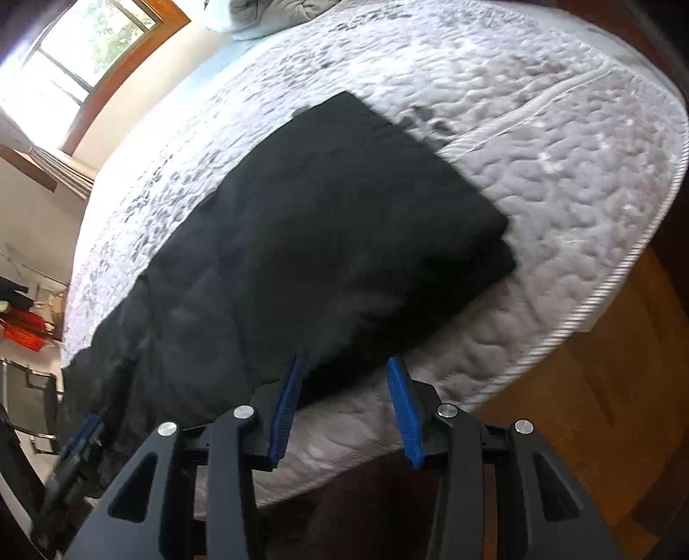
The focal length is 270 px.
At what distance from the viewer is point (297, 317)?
14.3 cm

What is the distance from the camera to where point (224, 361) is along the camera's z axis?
0.157 metres

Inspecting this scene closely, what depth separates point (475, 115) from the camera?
16.2cm

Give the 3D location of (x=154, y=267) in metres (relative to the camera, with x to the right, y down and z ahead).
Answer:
(-0.191, -0.026, 0.215)

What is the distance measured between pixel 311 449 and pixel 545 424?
0.455ft

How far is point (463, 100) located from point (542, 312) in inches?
7.27

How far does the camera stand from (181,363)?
0.562ft

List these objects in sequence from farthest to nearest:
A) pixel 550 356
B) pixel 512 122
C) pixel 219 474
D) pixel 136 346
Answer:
pixel 136 346
pixel 512 122
pixel 550 356
pixel 219 474

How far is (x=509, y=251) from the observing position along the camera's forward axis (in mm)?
123

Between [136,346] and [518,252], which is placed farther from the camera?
[136,346]

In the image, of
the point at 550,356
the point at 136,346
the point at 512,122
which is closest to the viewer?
the point at 550,356

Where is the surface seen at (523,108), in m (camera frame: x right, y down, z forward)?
(0.159, -0.164, 0.150)

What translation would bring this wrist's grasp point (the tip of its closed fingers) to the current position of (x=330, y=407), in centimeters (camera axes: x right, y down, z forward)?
(-0.9, 3.0, 1.4)

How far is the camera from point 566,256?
4.66 inches

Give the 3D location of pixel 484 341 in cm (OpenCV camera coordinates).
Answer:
(7.6, 2.6, 12.8)

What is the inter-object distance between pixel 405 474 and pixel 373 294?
0.104m

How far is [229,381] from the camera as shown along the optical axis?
15.2 cm

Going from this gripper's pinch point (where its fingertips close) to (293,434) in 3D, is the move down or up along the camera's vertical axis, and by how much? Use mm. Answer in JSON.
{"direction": "down", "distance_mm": 51}

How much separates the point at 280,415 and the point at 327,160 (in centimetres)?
15.4

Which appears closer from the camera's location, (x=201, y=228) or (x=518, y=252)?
(x=518, y=252)

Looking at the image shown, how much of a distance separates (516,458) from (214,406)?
17.1 centimetres

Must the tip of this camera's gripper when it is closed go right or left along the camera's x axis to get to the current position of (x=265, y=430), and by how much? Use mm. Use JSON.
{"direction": "left", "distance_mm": 25}

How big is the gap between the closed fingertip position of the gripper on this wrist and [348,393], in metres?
0.024

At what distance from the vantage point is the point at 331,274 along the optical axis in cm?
13.9

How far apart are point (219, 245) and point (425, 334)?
158 mm

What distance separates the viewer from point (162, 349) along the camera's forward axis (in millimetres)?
184

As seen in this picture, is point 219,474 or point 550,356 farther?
point 550,356
